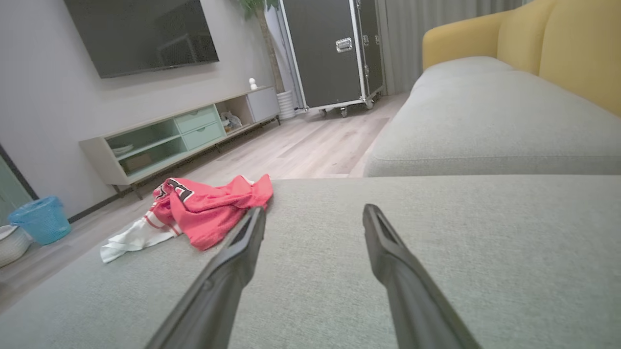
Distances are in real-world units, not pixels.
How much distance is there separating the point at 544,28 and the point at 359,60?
4.962 feet

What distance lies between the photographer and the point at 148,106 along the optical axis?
2.171 m

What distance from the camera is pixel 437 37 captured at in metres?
2.306

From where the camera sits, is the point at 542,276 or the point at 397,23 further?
the point at 397,23

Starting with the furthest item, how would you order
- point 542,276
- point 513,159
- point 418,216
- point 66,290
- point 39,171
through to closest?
point 39,171
point 513,159
point 66,290
point 418,216
point 542,276

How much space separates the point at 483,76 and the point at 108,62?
2473 mm

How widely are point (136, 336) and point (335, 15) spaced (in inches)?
107.04

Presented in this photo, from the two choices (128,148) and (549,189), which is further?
(128,148)

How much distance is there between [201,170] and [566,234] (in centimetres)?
229.6

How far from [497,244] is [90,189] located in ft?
7.960

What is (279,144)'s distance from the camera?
230.8 cm

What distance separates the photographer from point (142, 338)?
0.215 meters

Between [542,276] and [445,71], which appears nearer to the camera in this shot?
[542,276]

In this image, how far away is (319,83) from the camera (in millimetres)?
2704

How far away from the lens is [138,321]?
23.6 centimetres

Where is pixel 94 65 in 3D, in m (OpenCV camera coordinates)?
(-1.595, -0.805, 1.778)

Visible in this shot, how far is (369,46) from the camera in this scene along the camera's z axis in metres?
2.659

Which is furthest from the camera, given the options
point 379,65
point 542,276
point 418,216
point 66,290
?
point 379,65

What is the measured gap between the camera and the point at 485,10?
2700 millimetres

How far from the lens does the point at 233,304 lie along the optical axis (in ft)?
0.229

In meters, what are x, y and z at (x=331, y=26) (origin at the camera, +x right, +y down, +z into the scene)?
(0.202, -1.419, 2.404)

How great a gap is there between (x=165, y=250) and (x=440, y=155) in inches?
21.73

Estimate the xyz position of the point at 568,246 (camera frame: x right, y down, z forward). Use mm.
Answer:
(223, 61, 193)
